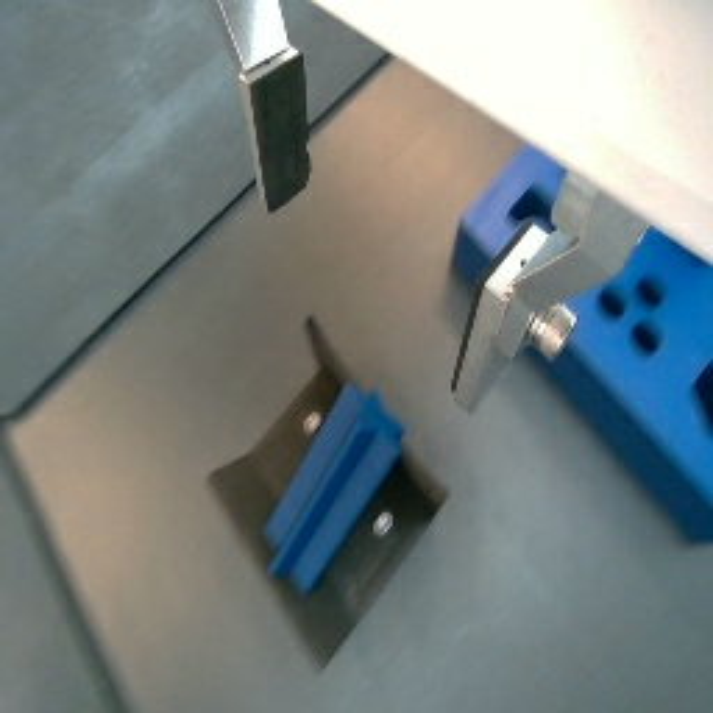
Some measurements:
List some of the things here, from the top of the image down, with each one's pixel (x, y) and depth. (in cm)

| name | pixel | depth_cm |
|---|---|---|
| blue block with holes | [636, 363] | 28.2 |
| dark metal bracket | [249, 488] | 30.7 |

